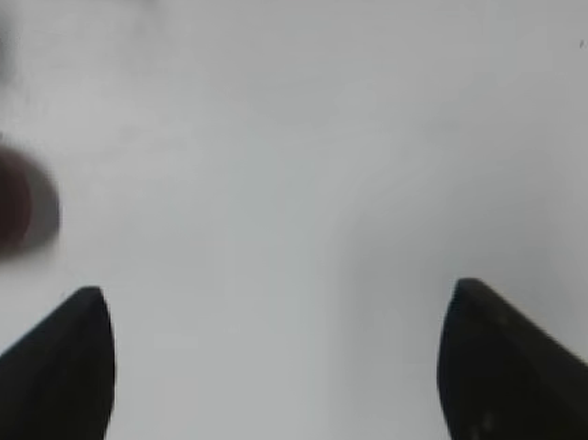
camera-to-point <300, 401> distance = 37.5 centimetres
depth at point <163, 416> = 37.5 centimetres
camera depth of point <236, 342> = 37.3 centimetres
sensor-to-point <78, 252> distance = 37.2 centimetres
